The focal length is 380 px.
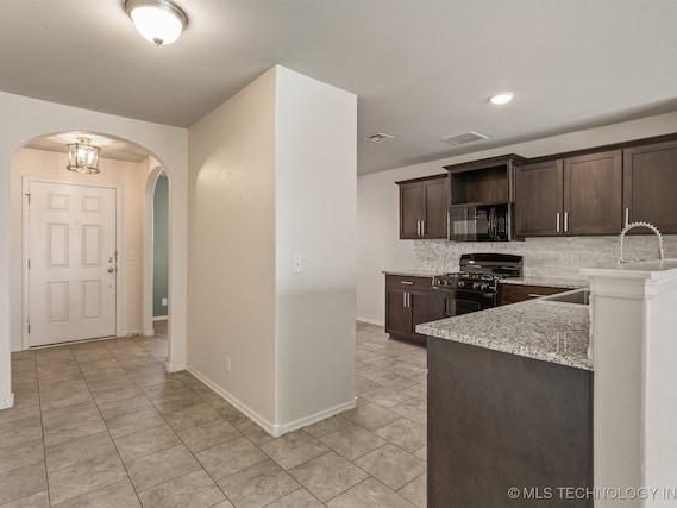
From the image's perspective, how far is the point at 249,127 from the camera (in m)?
2.89

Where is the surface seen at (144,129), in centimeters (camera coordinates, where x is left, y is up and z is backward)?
(190, 123, -374)

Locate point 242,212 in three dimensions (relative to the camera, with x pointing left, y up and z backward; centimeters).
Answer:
(75, 33, -297)

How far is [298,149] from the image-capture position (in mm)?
2691

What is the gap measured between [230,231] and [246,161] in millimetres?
602

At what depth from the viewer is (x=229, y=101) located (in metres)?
3.18

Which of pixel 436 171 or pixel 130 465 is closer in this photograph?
pixel 130 465

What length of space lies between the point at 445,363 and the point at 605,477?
1.91 feet

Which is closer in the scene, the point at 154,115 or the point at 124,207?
the point at 154,115

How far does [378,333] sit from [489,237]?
2150mm

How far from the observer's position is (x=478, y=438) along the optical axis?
138 cm

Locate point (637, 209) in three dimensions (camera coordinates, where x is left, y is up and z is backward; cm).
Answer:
(-270, 40, -337)

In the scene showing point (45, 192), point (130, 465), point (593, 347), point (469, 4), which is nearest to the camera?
point (593, 347)

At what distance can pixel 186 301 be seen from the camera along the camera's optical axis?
3982 mm

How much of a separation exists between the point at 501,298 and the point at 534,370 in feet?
9.80

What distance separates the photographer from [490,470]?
4.42ft

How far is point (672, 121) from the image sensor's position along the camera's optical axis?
11.1 ft

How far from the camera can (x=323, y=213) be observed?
112 inches

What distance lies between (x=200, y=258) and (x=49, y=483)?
2009mm

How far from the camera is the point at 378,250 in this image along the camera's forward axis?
625cm

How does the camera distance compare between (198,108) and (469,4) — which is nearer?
(469,4)

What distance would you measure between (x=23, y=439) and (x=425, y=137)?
4.35 m

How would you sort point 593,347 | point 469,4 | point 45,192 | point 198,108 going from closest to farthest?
point 593,347
point 469,4
point 198,108
point 45,192
